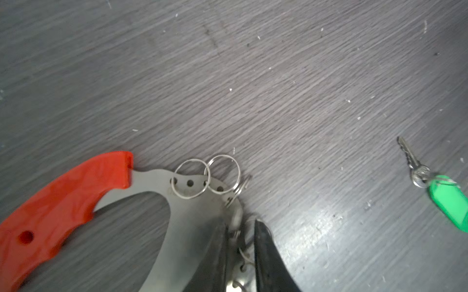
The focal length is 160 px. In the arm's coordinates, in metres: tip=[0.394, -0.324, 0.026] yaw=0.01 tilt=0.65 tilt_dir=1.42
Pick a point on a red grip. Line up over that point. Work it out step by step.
Red grip: at (51, 222)
Going straight down, the gripper lands at: (236, 228)
Offset right in the picture ≈ -0.099 m
Offset up in the picture ≈ 0.009 m
Picture right, in the arm's axes = (cos(yaw), sin(yaw)) = (cos(0.01), sin(0.01)) = (1.000, 0.010)
Picture up, in the arm's axes = (-sin(yaw), cos(yaw)) = (-0.010, 1.000)
Move = offset right × picture right + offset up × picture up = -0.099 × (1.000, 0.010) + 0.009 × (-0.010, 1.000) = (-0.099, 0.008) m
New position = tip + move = (0.394, -0.324) + (-0.099, 0.008) = (0.295, -0.316) m
Distance to move = √((-0.099)² + 0.008²) = 0.099 m
Lined up before moving (within 0.02 m)? 0.099 ≥ 0.02, so no
